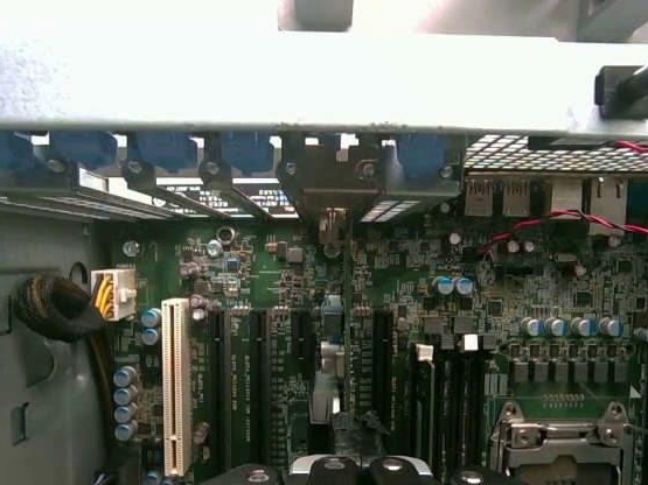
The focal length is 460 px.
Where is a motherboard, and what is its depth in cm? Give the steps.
Position in the image: (475, 350)
Opposite edges: (114, 333), (647, 354)
Size in the image = √((647 - 114)² + (354 - 333)²) = 533 px
True size ≈ 27.3 cm
Depth = focal length × true size / size in the image = 460 × 27.3 / 533 = 23.6 cm
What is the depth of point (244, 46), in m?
0.078
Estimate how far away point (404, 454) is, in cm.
23.4
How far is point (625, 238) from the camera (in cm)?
23.3
